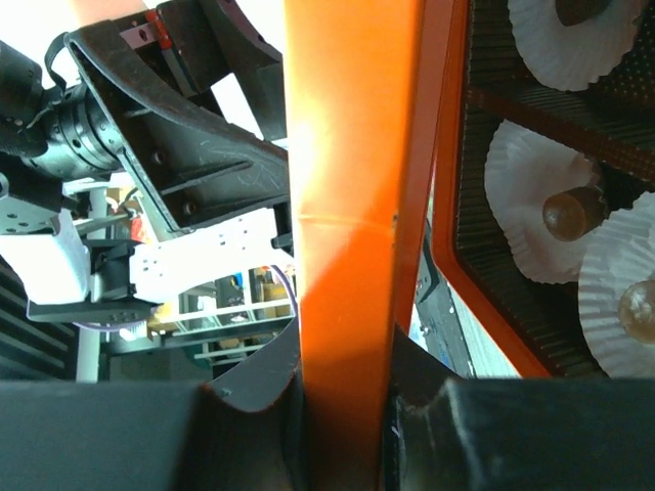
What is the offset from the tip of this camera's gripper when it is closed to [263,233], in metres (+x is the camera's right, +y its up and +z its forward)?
(-0.073, 0.032, 0.332)

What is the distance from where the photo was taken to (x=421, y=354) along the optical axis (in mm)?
84

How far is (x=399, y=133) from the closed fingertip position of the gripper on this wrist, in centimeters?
10.1

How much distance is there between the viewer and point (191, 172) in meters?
0.227

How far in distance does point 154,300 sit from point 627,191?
1.593ft

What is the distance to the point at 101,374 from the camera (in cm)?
361.8

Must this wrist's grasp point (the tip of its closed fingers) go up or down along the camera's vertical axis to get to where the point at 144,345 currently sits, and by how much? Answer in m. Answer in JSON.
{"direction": "down", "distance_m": 0.809}

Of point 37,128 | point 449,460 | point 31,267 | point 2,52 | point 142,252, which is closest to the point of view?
point 449,460

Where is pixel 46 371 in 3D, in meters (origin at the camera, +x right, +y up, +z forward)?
(-1.932, -0.874, 3.131)

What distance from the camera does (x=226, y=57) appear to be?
0.290m

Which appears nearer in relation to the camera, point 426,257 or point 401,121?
point 401,121

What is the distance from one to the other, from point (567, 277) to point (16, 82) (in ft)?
1.012

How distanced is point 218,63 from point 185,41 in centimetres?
2.7

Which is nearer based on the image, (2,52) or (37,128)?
(2,52)

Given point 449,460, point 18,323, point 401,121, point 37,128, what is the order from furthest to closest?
point 18,323, point 37,128, point 401,121, point 449,460

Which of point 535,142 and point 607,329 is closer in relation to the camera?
point 607,329

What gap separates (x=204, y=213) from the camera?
0.238 m

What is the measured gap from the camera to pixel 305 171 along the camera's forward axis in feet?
0.192

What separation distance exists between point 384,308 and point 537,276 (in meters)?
0.199

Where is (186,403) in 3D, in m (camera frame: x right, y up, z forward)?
(-0.010, -0.012, 0.033)

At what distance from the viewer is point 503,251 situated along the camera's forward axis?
28.0 cm

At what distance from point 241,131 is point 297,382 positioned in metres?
0.163

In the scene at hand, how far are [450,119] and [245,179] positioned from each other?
0.121 meters

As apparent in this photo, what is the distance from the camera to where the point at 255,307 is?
3.843m

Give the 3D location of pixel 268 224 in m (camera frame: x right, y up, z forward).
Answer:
(-0.062, 0.022, 0.482)

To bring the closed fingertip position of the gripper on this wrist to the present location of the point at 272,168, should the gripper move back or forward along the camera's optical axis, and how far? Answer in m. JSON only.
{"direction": "forward", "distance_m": 0.070}

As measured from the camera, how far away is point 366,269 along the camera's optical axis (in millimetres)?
64
